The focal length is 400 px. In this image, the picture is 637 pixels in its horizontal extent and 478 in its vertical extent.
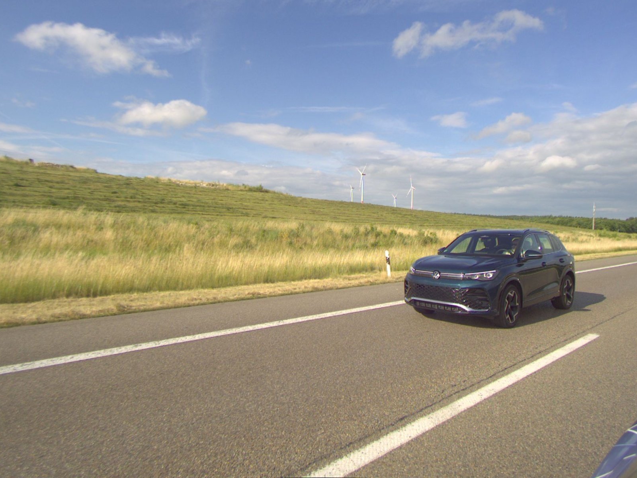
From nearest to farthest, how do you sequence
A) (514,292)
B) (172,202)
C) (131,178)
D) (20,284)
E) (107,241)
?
(514,292), (20,284), (107,241), (172,202), (131,178)

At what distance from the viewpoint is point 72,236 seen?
22527mm

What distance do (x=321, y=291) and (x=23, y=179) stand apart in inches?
1866

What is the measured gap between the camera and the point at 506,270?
640 cm

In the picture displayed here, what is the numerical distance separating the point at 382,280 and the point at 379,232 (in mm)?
28623

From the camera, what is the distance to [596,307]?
8161mm

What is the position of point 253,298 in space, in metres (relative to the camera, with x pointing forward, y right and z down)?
(9.79, -1.60, 1.41)

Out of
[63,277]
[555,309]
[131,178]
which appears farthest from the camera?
[131,178]

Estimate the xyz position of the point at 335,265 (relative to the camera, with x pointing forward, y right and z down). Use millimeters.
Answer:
(16412, 708, 1061)

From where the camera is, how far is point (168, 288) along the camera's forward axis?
11.8 m

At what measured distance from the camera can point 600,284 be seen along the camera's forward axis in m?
12.2

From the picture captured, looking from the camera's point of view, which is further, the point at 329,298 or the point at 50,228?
the point at 50,228

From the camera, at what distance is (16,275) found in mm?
9797

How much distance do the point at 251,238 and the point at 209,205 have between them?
1930 centimetres

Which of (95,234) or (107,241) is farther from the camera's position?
(95,234)

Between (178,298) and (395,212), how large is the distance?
72400 millimetres

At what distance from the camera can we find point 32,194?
35.8 meters

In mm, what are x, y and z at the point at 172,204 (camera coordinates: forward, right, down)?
(44010, -16209, -3701)

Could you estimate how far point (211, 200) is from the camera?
5147cm

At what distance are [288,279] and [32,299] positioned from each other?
757 cm

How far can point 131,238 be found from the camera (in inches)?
877

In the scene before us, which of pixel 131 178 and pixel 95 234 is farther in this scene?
pixel 131 178

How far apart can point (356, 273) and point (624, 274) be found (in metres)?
10.6
